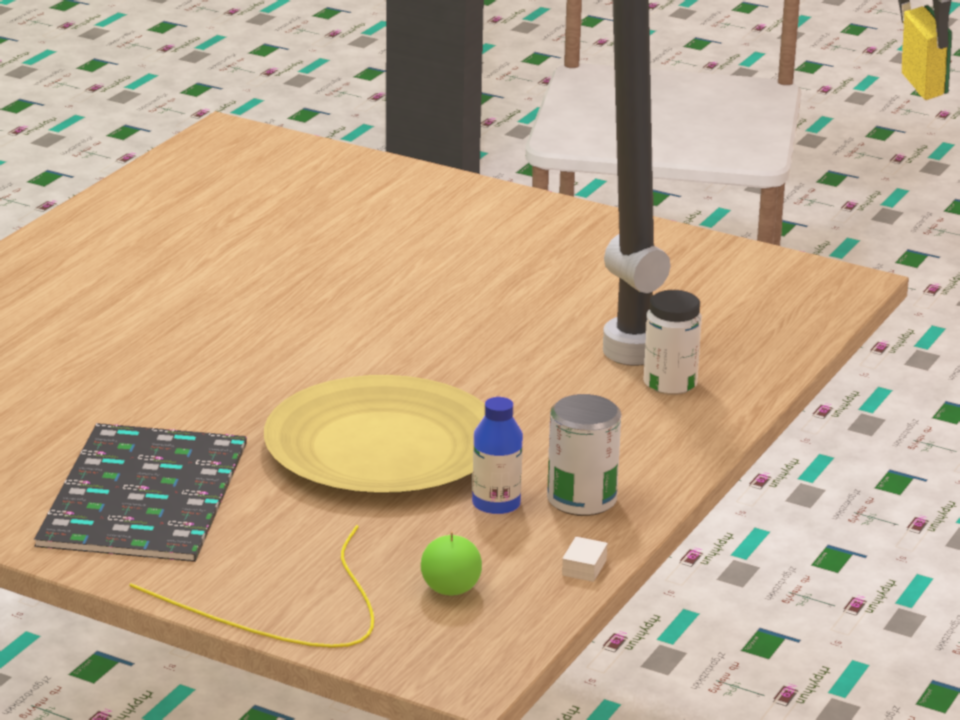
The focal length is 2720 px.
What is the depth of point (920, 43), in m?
3.22
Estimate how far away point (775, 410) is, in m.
3.07
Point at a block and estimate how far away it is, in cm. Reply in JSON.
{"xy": [584, 559], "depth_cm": 274.1}
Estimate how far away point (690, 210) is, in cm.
541.7
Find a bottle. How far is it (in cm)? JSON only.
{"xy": [497, 459], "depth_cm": 282.3}
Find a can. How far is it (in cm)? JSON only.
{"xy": [583, 454], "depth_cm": 281.5}
